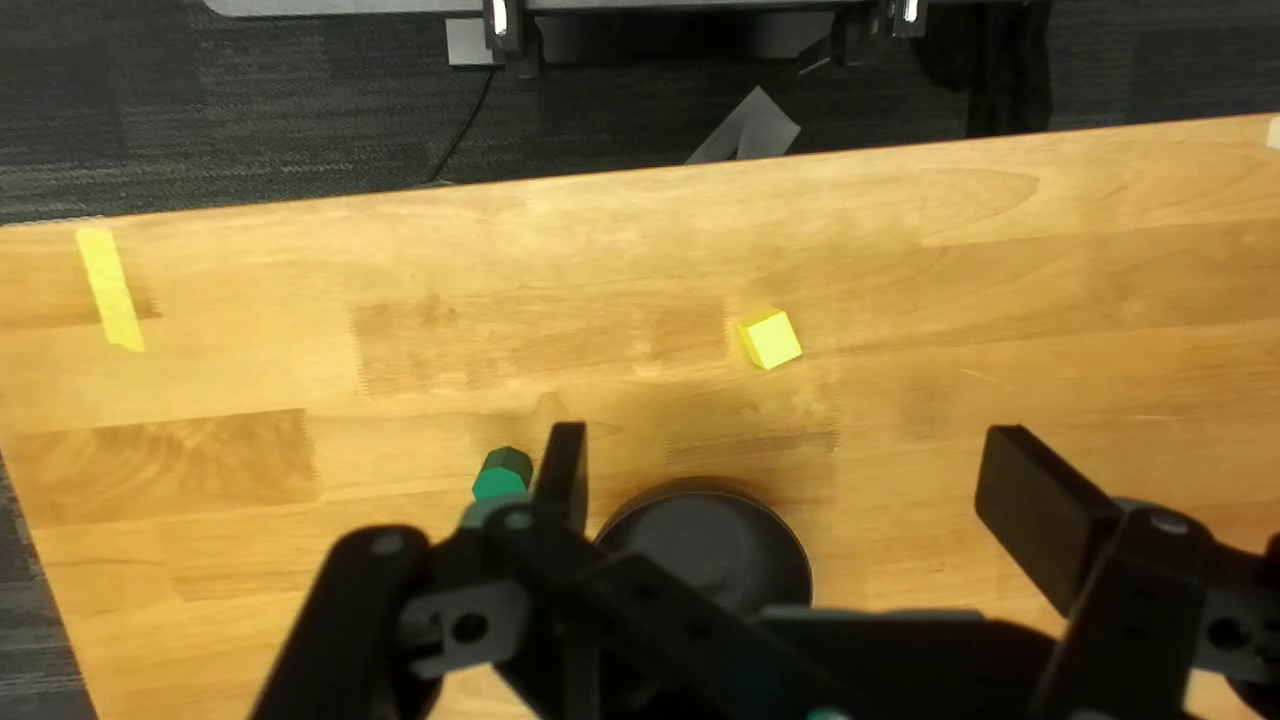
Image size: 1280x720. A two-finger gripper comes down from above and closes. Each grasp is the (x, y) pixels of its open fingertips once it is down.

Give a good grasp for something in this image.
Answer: [[733, 350], [801, 320]]

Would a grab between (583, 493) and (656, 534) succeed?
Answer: Yes

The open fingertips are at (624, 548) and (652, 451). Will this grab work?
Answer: Yes

